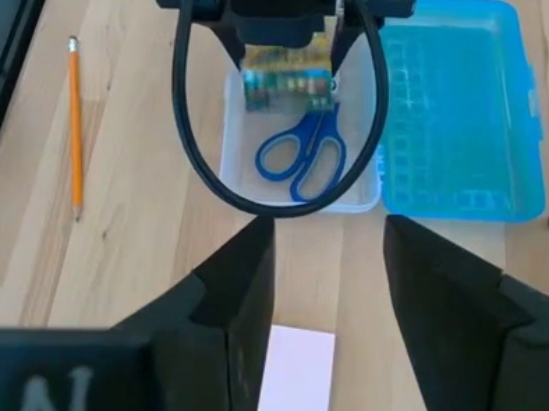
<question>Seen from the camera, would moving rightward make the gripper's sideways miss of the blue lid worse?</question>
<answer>no</answer>
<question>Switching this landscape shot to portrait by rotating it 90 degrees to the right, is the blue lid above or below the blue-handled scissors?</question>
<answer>below</answer>
